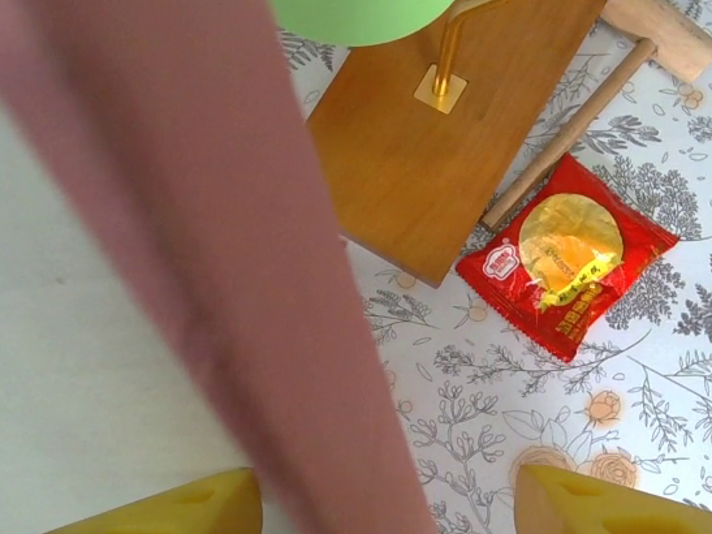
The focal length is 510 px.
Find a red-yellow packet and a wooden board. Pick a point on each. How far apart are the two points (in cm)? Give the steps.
Red-yellow packet: at (574, 252), depth ~ 29.4 cm
Wooden board: at (414, 173), depth ~ 30.2 cm
Difference across the image ~ 10.4 cm
Depth difference = 30.2 - 29.4 = 0.8 cm
Total distance = sqrt(difference across the image**2 + depth difference**2) = sqrt(10.4**2 + 0.8**2) = 10.4 cm
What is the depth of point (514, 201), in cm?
30.5
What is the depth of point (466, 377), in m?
0.30
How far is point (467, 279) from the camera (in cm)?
30.5
